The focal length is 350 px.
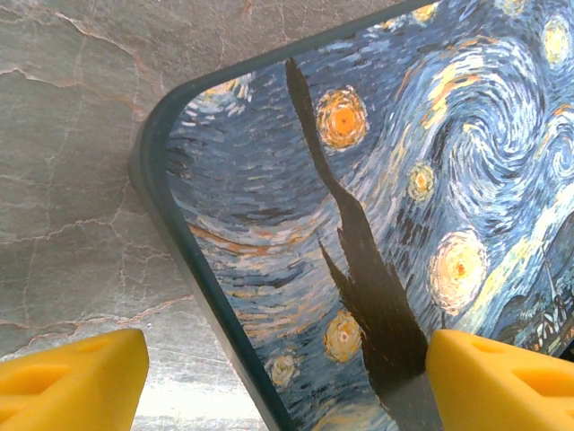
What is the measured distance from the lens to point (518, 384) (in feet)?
0.21

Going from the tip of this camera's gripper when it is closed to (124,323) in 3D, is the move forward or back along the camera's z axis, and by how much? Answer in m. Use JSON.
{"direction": "forward", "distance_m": 0.033}

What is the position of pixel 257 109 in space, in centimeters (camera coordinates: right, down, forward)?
(-0.5, -2.0, 6.6)

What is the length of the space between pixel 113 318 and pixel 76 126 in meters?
0.07

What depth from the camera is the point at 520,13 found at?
3.74 inches

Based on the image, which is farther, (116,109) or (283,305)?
(116,109)

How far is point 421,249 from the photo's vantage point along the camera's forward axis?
0.284 feet

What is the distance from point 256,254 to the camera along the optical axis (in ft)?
0.22

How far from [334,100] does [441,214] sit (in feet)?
0.14

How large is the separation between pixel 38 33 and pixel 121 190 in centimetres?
5.3

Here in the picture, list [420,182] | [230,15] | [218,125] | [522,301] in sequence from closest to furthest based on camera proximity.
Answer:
[218,125], [420,182], [522,301], [230,15]

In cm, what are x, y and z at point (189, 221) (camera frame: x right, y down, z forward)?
(-1.7, 0.1, 6.3)

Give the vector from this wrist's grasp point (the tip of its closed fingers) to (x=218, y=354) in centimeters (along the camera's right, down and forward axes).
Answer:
(-2.8, 2.2, 5.1)

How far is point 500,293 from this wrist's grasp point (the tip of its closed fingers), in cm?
6.5

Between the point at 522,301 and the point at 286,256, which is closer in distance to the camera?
the point at 286,256

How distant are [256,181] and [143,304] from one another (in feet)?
0.28

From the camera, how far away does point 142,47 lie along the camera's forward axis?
0.12 meters

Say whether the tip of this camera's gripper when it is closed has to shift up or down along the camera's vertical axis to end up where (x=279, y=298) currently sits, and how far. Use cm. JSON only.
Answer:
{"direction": "up", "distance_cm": 1.8}

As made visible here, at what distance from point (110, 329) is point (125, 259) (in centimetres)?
2.6

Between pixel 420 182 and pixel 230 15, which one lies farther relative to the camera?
pixel 230 15

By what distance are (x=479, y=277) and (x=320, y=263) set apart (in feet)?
0.18

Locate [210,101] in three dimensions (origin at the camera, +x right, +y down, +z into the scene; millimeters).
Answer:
(-13, -20, 62)

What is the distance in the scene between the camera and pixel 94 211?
119 millimetres

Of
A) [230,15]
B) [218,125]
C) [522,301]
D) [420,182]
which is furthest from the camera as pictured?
[230,15]

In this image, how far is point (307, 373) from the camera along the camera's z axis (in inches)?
2.95

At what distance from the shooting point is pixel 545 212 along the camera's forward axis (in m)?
0.11

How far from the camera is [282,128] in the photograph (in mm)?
68
